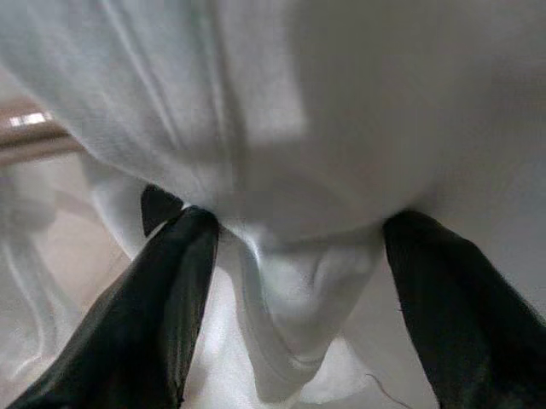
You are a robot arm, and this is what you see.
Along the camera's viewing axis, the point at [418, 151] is 3.1 inches out.
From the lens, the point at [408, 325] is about 3.3 inches away.
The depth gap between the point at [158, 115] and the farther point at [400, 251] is 0.8 inches.
